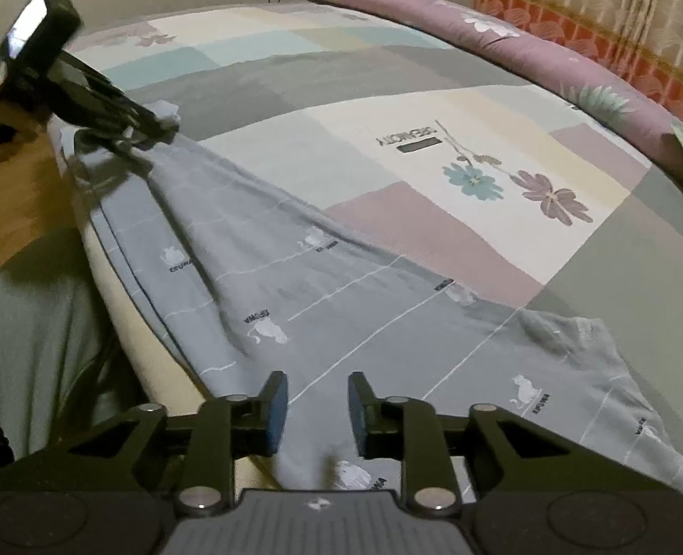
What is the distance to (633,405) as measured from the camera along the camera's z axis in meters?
0.220

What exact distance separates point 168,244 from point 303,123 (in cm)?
24.4

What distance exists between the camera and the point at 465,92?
2.059 ft

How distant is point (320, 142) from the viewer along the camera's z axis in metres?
0.416

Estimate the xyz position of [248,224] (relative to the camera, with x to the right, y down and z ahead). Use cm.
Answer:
(-7.3, -4.2, 30.3)

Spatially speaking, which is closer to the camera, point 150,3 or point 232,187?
point 232,187

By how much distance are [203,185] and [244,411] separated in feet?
0.926

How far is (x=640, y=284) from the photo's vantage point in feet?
1.110

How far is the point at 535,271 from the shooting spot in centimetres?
32.3

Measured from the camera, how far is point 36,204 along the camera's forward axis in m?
0.961

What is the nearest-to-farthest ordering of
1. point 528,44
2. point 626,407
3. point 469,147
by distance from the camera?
1. point 626,407
2. point 469,147
3. point 528,44

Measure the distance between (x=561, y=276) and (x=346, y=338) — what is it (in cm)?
21.9

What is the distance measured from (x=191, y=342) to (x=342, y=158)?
255 mm

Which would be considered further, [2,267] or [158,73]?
[158,73]

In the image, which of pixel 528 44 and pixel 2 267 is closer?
pixel 2 267

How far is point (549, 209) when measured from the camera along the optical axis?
15.86 inches

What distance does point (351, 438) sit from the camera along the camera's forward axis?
0.652 ft

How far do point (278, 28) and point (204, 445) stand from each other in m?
0.965

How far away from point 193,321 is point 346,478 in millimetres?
132

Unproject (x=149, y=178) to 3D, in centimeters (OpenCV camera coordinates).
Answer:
(-17.7, -9.4, 33.0)

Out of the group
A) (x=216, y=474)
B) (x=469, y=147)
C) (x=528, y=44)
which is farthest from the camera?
(x=528, y=44)

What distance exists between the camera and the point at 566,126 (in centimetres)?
63.2

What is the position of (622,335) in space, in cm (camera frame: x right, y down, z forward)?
(25.0, 4.9, 28.4)
